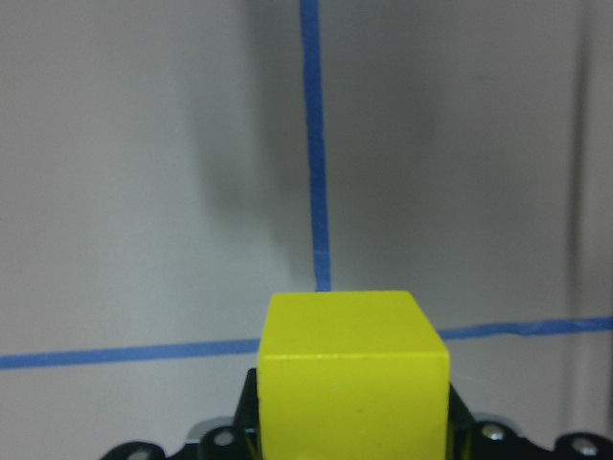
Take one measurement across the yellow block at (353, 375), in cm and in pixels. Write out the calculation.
True span ~ 5.1 cm
Endpoints: (258, 375), (448, 375)
Span in pixels = 448 - 258 = 190 px
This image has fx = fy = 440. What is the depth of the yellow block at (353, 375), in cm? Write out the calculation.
Distance = focal length * true span / span in pixels = 440 * 5.1 / 190 = 11.8 cm
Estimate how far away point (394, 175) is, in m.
0.26
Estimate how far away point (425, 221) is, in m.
0.27
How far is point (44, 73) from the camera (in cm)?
24.6
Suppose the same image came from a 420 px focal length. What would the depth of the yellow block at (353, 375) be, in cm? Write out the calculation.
Distance = focal length * true span / span in pixels = 420 * 5.1 / 190 = 11.3 cm
